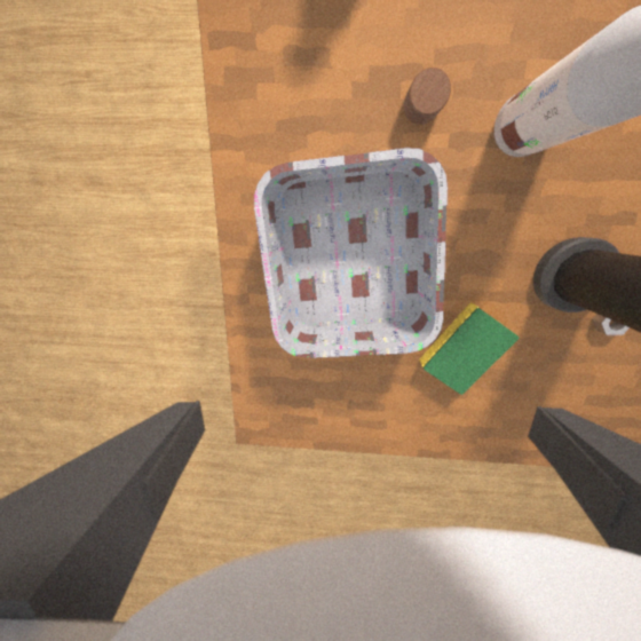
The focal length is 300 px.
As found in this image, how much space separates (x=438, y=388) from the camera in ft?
1.451

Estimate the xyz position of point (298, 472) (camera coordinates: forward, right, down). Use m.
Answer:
(1.339, -0.099, 0.672)

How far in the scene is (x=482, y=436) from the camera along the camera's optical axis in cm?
46.2

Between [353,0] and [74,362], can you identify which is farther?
[74,362]

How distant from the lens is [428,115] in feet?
1.013

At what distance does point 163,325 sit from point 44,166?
2.109 feet

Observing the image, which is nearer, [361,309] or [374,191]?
[374,191]

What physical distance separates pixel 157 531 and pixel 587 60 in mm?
2089

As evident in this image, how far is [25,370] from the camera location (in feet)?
4.216

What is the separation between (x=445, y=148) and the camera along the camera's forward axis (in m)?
0.346

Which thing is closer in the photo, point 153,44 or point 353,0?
point 353,0

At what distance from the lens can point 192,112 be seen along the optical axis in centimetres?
92.7

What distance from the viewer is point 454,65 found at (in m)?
0.321

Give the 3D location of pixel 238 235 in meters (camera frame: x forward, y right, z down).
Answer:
(0.396, -0.107, -0.112)

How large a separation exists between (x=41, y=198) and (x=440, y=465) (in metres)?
1.806

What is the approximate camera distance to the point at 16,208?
42.00 inches

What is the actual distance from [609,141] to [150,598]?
8.500ft

